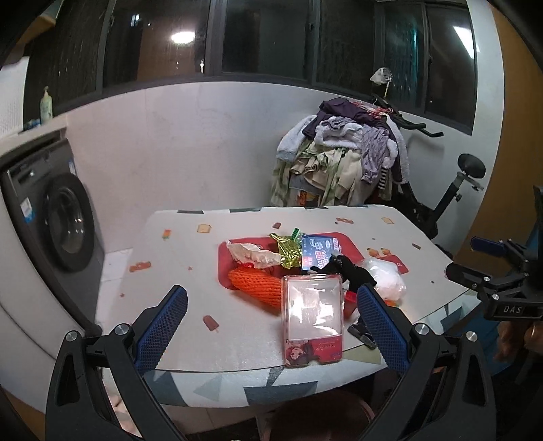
(1) Is pixel (299, 131) nearer the camera than pixel (346, 76), or is it the reverse?
Solution: pixel (299, 131)
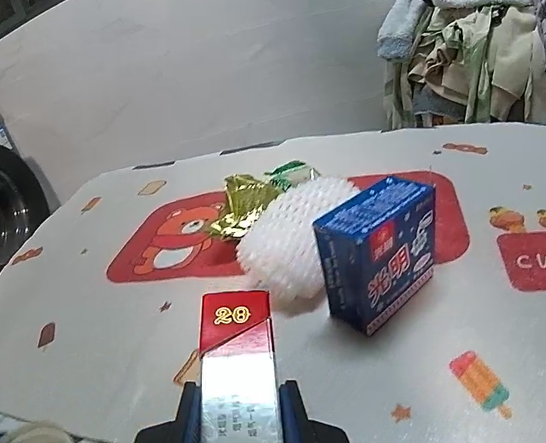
(2) Is pixel (498, 312) nearer the camera than pixel (53, 20), or is it the reverse?
Solution: pixel (498, 312)
